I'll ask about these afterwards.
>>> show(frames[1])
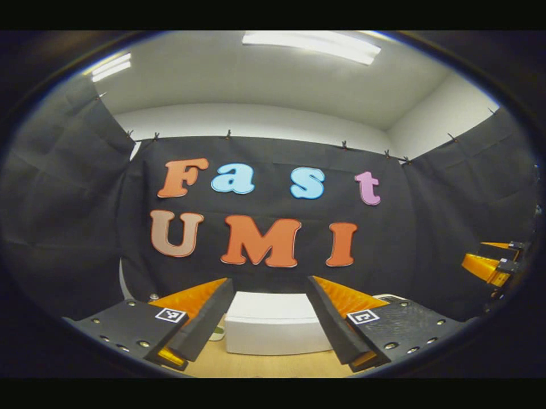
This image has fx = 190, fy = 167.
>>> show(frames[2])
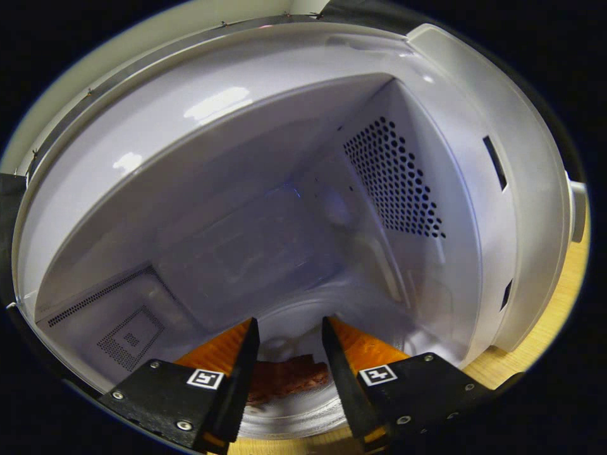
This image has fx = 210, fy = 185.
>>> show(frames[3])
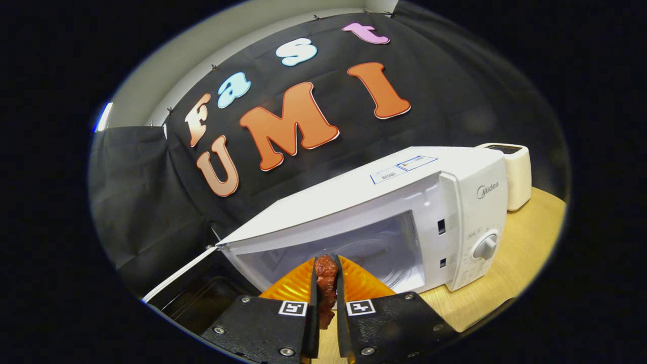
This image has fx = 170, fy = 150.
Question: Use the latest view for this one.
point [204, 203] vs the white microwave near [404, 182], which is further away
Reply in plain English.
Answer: It would be point [204, 203].

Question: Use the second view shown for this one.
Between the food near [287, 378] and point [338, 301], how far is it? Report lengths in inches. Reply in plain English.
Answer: About 5.1 inches apart.

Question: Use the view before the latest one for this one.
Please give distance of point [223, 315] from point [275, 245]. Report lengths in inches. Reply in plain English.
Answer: Approximately 6.3 inches.

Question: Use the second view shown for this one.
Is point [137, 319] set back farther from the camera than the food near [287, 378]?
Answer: yep

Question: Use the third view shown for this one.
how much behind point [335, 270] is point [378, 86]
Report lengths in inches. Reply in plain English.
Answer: By about 13.9 inches.

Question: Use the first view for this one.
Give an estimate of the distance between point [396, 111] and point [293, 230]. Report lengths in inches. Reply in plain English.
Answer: Just about 90.1 inches.

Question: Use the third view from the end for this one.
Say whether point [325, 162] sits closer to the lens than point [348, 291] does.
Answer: nope

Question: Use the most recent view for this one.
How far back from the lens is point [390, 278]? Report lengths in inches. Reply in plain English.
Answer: Around 9.0 inches.

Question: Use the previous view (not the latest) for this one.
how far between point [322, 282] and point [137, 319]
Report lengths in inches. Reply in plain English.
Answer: ~10.8 inches

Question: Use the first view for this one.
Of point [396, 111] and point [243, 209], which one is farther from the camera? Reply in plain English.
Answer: Point [396, 111] is further.

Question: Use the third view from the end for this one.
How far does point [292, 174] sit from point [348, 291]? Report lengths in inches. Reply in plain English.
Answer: That's roughly 36.2 inches.

